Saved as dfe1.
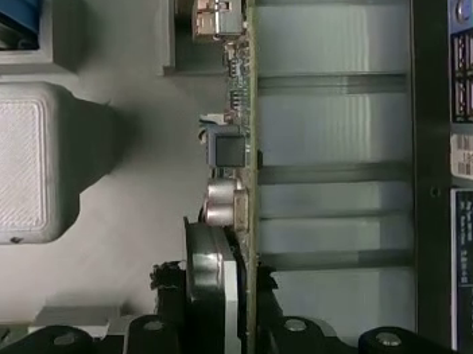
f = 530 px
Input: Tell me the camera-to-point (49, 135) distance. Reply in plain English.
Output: Approximately 89 millimetres.
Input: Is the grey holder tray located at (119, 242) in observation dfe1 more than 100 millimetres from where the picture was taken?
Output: Yes.
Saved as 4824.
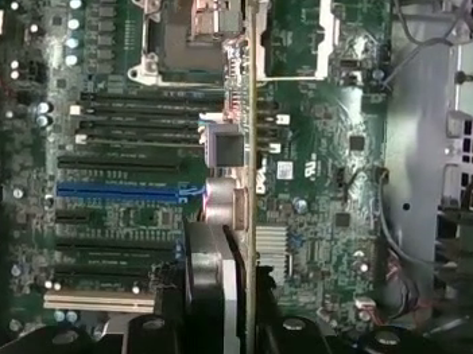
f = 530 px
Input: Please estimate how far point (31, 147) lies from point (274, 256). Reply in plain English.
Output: The distance is about 198 millimetres.
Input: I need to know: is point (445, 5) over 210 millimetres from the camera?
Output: Yes.
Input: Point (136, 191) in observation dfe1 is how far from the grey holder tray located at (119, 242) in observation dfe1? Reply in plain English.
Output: That's roughly 24 millimetres.
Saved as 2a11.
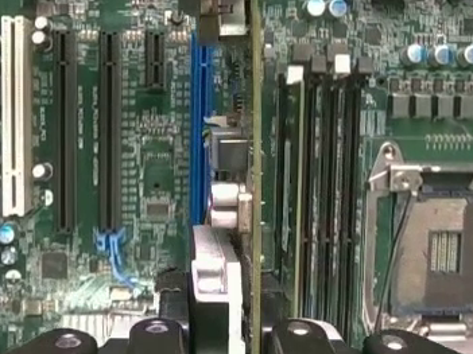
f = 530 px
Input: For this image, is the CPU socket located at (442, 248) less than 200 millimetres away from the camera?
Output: No.
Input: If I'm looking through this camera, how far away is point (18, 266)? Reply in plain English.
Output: Depth: 241 millimetres.
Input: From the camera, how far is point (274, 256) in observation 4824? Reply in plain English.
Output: The depth is 408 millimetres.
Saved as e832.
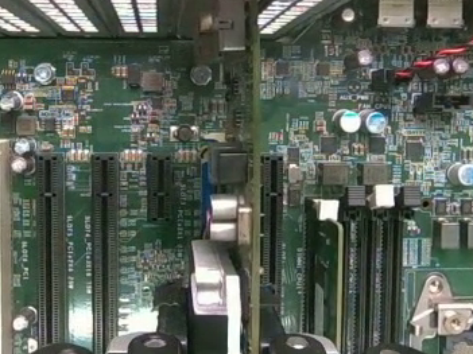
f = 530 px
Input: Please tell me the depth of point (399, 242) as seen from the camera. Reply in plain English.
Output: Its depth is about 213 millimetres.
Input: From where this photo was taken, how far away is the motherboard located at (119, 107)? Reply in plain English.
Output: I'd say 195 millimetres.
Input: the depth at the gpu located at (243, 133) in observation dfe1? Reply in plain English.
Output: Estimated at 142 millimetres.
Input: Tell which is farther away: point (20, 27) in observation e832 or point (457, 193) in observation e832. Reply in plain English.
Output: Point (457, 193) in observation e832 is further away.
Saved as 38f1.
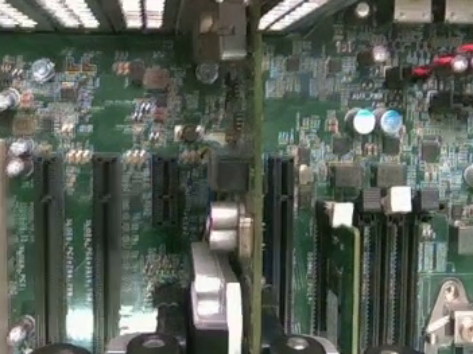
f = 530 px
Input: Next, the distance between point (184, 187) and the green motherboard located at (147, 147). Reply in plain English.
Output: My estimate is 20 millimetres.
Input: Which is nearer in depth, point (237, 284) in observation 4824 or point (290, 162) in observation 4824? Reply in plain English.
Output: Point (237, 284) in observation 4824 is nearer the lens.
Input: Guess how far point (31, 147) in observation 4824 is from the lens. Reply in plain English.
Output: 382 millimetres, roughly.
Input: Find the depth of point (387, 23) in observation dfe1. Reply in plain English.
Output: 241 millimetres from the camera.
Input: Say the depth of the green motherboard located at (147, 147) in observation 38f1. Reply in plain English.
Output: Roughly 189 millimetres.
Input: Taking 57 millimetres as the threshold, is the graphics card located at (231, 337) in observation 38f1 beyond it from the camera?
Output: Yes.
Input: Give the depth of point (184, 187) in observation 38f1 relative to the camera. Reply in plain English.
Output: That's 192 millimetres.
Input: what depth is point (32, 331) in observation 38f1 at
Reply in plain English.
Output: It's roughly 189 millimetres from the lens.
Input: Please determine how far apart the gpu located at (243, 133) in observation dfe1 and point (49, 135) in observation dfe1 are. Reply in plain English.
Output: approx 63 millimetres
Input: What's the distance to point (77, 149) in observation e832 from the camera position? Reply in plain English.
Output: Approximately 195 millimetres.
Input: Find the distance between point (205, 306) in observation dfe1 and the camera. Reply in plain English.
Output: 127 millimetres, roughly.
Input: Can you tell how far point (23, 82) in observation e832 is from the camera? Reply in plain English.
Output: Around 190 millimetres.
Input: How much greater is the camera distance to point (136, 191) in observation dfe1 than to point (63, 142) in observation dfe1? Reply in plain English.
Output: Around 142 millimetres, I think.
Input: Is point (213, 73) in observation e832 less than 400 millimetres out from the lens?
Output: Yes.
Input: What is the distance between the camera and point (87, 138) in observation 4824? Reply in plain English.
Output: Maybe 371 millimetres.
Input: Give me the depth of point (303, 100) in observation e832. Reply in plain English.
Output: Maybe 205 millimetres.
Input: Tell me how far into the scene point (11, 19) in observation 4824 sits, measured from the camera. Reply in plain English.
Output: About 367 millimetres from the camera.
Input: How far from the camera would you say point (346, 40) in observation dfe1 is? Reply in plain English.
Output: Approximately 241 millimetres.
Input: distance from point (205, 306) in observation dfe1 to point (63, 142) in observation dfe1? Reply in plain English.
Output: About 55 millimetres.
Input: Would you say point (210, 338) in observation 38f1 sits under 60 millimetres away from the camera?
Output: No.
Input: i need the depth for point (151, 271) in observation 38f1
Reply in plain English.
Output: I'd estimate 194 millimetres.
